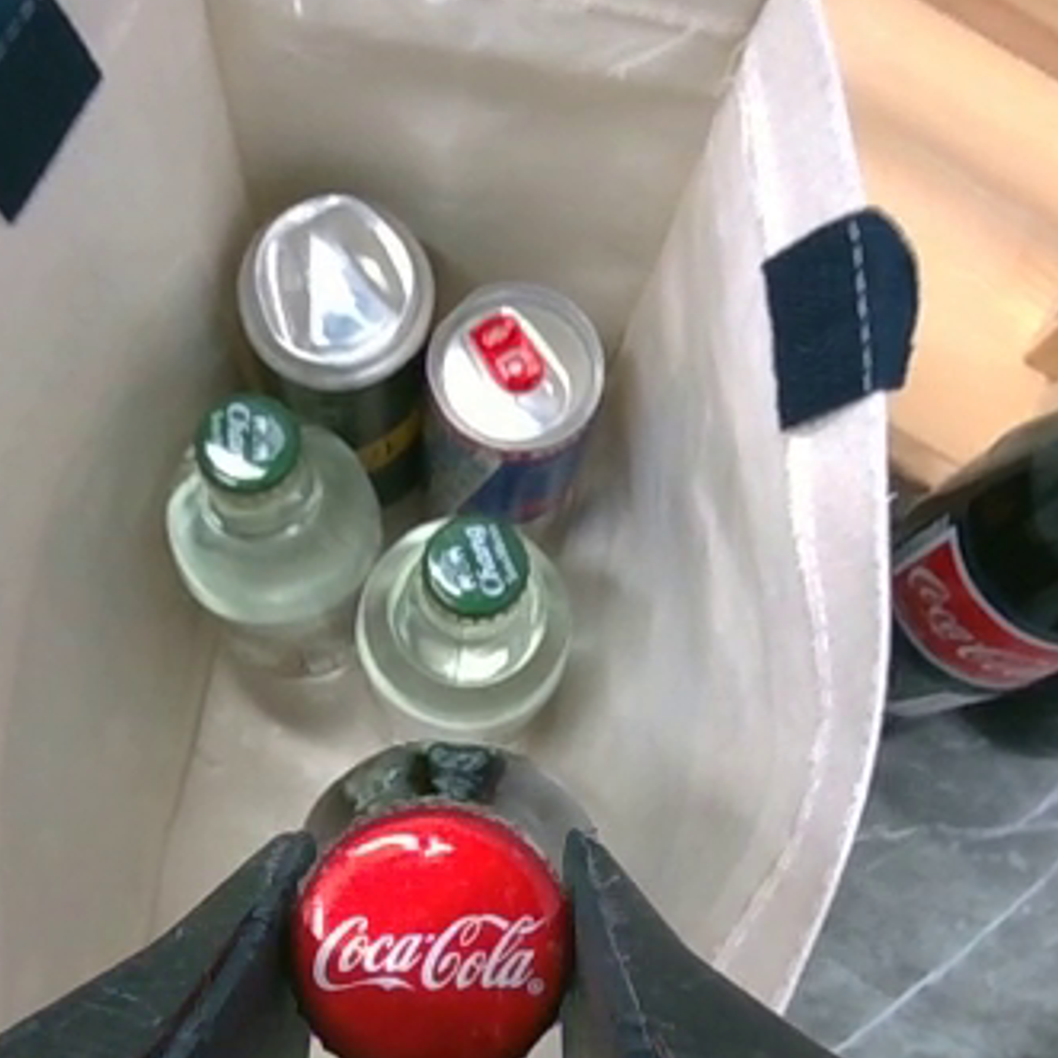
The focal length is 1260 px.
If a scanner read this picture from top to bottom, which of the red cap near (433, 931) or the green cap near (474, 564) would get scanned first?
the green cap
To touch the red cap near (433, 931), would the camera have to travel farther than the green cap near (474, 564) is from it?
no
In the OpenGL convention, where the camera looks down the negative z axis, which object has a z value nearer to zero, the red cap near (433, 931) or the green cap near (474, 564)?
the red cap
